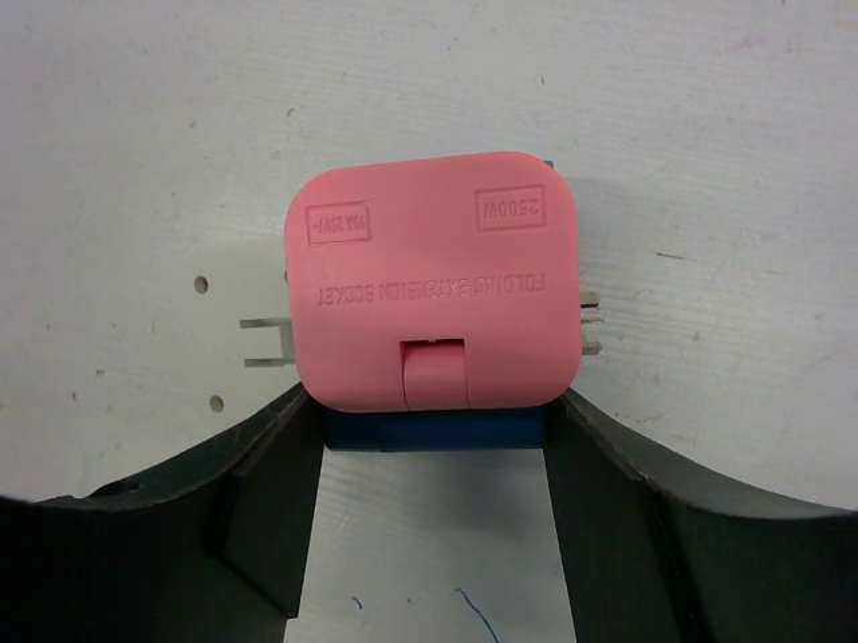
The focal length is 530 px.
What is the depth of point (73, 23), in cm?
23.8
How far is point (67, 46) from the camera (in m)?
0.237
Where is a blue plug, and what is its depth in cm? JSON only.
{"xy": [432, 429], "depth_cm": 13.4}
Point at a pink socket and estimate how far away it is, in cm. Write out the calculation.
Position in the image: (432, 296)
Edge pixels: (289, 290), (578, 276)
Size in pixels = sqrt((578 - 289)^2 + (290 - 276)^2) = 289 px
Physical size: about 6.2 cm
Depth = focal length * physical size / size in pixels = 530 * 6.2 / 289 = 11.4 cm
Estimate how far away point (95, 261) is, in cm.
22.3
